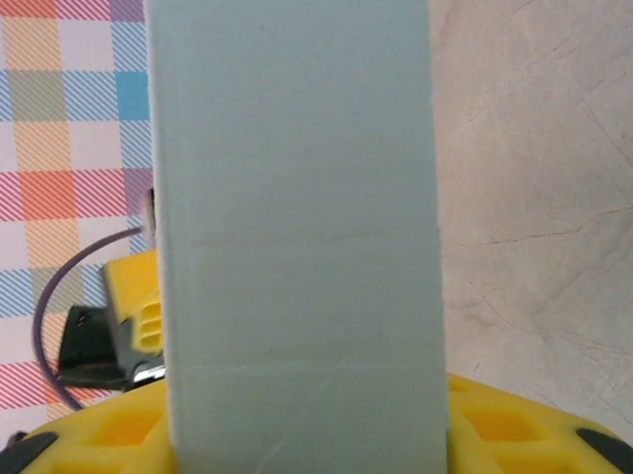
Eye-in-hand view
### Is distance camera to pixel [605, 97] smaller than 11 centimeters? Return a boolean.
false

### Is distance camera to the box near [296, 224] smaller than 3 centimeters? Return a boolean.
false

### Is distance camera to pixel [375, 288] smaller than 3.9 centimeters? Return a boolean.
false

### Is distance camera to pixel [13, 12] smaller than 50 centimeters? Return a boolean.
false

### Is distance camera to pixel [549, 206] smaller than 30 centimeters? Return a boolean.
true

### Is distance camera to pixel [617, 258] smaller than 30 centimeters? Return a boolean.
true

